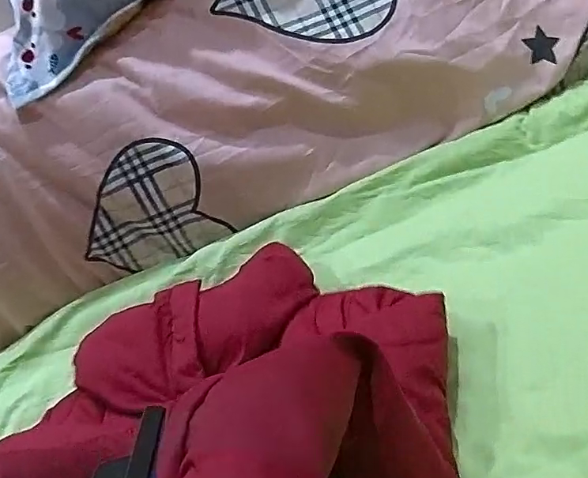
The depth at point (451,40) is 46.5 centimeters.
Measured from the camera, the closer of point (307,171) and point (248,307) is point (248,307).
From the lens, point (382,169) is about 51.6 centimeters away.
Point (371,111) sits 50.5 centimeters from the camera.
